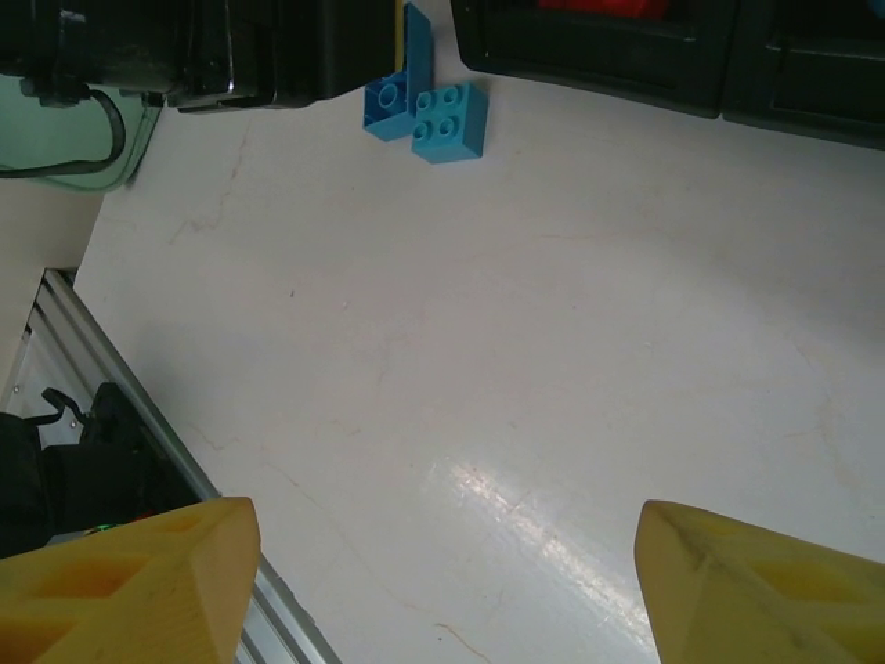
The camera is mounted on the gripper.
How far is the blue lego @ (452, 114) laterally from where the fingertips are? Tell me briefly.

Looks like 0.3 cm right.

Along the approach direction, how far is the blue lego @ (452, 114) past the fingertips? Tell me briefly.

About 21.8 cm along the axis.

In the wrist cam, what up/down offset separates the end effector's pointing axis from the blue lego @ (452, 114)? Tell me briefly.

It's 4.8 cm up.

